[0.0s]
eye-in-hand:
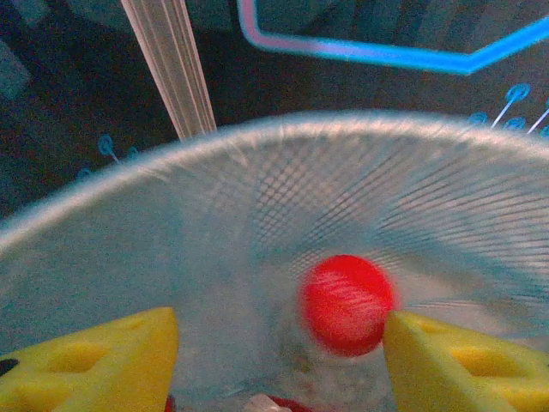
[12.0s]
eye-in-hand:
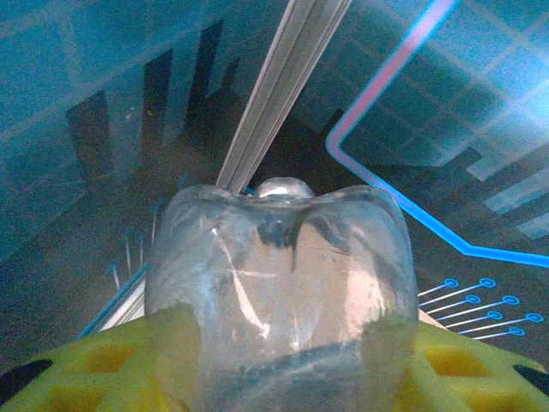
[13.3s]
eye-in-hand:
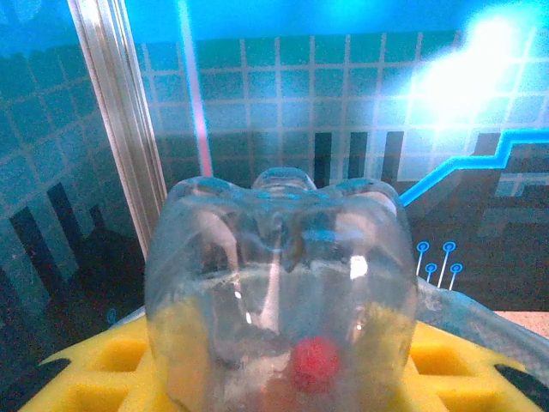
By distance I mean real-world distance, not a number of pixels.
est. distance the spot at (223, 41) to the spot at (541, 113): 37 cm
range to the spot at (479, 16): 33 cm
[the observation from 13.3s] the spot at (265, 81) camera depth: 38 cm
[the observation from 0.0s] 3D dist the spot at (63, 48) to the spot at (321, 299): 25 cm
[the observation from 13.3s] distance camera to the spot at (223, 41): 36 cm
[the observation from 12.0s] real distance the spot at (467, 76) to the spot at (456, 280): 28 cm
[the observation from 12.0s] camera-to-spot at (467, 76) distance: 27 cm
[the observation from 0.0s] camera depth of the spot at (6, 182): 21 cm
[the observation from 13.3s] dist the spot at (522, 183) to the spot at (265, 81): 35 cm
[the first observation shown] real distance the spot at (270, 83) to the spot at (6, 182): 26 cm
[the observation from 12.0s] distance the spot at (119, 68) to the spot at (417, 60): 24 cm
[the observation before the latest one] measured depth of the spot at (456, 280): 43 cm
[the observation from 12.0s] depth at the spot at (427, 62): 27 cm
